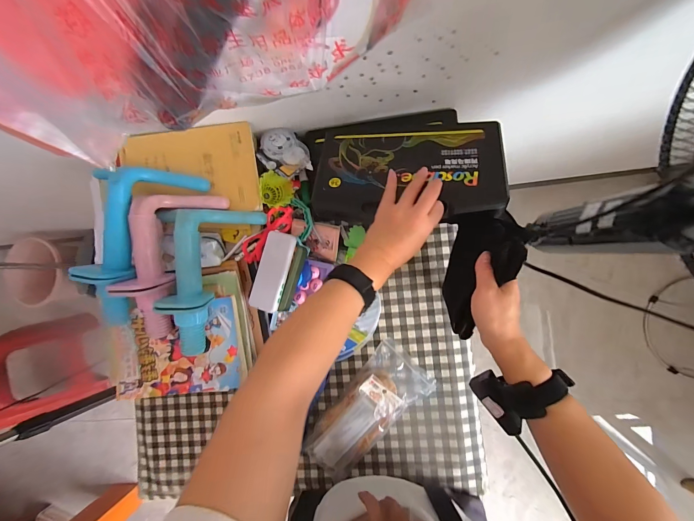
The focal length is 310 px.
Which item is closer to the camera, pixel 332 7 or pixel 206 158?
pixel 332 7

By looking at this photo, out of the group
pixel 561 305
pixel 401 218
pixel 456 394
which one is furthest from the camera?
pixel 561 305

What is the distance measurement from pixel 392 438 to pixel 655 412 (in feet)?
3.812

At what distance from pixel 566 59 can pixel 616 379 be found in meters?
1.172

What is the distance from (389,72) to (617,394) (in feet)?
4.443

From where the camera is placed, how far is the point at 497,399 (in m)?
0.365

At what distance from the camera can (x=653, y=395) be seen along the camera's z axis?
1074 mm

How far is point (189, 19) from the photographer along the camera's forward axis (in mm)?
181

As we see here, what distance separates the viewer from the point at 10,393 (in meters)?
1.343

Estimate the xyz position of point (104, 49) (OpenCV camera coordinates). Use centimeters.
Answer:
(-16.1, -14.0, 20.4)

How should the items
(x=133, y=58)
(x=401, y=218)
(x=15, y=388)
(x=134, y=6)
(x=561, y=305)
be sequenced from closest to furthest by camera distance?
(x=134, y=6) < (x=133, y=58) < (x=401, y=218) < (x=561, y=305) < (x=15, y=388)

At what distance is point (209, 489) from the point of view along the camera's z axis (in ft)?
0.682

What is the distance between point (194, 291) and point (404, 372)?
1.225 feet

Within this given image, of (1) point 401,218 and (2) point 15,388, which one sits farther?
(2) point 15,388

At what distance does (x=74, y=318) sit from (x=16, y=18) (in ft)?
4.872

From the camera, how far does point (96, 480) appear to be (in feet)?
4.799

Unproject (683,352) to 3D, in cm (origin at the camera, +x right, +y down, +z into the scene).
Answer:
(113.6, 30.9, 103.5)

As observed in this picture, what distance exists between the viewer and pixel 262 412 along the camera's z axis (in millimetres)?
236

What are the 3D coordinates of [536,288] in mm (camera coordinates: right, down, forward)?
(717, 104, 1161)

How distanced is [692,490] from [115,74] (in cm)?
182.8

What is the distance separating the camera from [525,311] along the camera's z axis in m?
1.193

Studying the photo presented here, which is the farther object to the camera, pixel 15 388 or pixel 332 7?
pixel 15 388

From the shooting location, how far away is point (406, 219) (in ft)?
1.213
